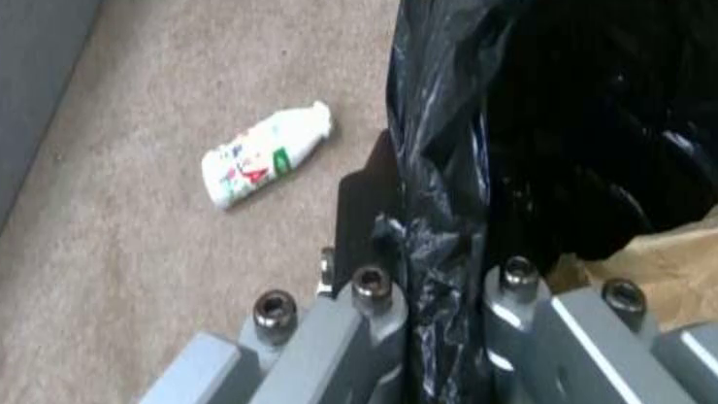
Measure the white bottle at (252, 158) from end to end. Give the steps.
Real span: about 14.6 cm
Opposite edges: (206, 186), (330, 113)
Span in the image = sqrt((330 - 206)^2 + (186 - 113)^2) = 144 px
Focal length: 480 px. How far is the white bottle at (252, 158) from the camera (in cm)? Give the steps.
Distance from the camera = focal length * real span / span in the image = 480 * 14.6 / 144 = 48.7 cm
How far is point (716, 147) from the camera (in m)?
0.237
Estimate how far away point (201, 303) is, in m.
0.492
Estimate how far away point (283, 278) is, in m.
0.490
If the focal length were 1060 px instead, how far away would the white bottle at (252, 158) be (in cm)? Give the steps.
Distance from the camera = focal length * real span / span in the image = 1060 * 14.6 / 144 = 107.5 cm
